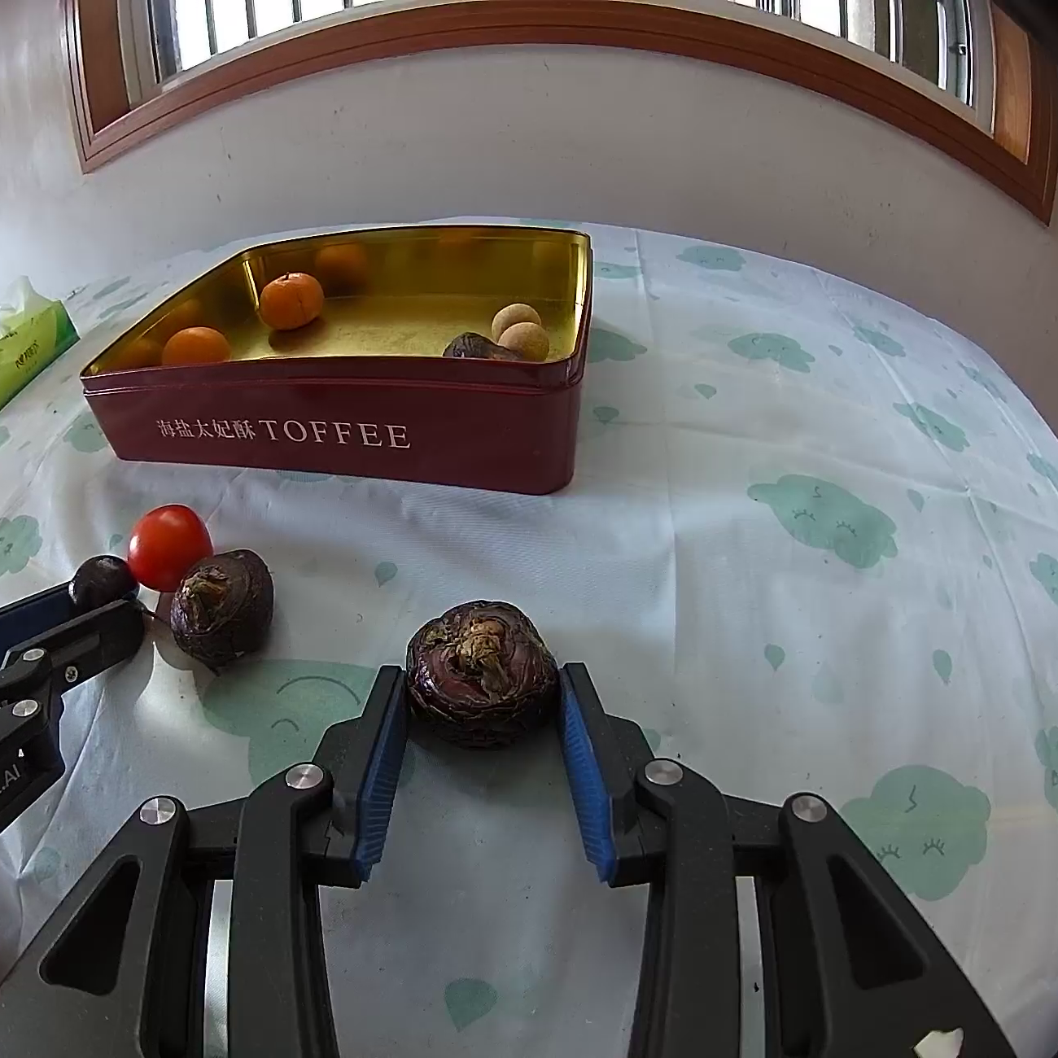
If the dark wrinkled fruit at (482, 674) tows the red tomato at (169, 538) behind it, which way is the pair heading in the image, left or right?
right

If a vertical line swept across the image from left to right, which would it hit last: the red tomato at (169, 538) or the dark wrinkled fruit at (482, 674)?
the dark wrinkled fruit

